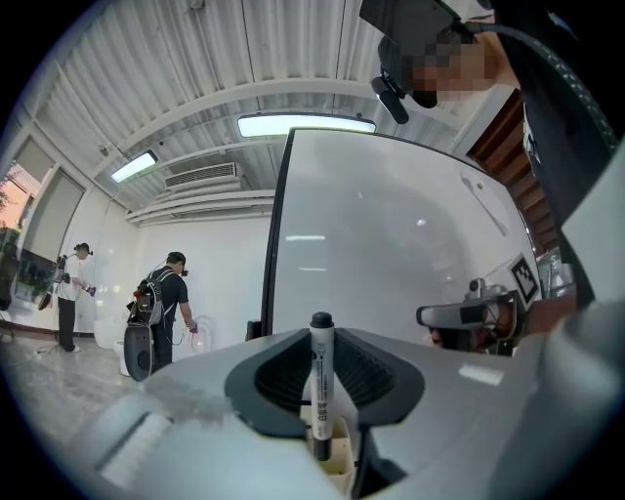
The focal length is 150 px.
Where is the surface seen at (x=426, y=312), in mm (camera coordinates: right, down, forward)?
(130, 73, 142)

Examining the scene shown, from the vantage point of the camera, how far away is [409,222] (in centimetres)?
29.9

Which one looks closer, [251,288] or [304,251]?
[304,251]

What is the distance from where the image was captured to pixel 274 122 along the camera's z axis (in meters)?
0.95

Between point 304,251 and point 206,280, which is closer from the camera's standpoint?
point 304,251

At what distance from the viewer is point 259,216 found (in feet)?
5.89

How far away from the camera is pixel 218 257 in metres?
1.59

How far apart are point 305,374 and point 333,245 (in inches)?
8.46

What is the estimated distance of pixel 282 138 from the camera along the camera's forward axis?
4.022 feet

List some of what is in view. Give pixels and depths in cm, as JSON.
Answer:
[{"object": "black cap", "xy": [322, 320], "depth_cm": 10.0}]

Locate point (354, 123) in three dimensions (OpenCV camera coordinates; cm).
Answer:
(32.1, -105.4, 97.5)

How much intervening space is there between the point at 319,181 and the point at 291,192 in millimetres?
73

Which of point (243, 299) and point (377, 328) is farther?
point (243, 299)

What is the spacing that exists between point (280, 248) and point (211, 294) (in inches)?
68.10

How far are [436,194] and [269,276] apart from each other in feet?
1.53

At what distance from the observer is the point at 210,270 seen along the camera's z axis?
60.46 inches

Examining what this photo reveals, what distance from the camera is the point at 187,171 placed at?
4.638 feet

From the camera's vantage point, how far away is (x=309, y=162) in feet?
1.11
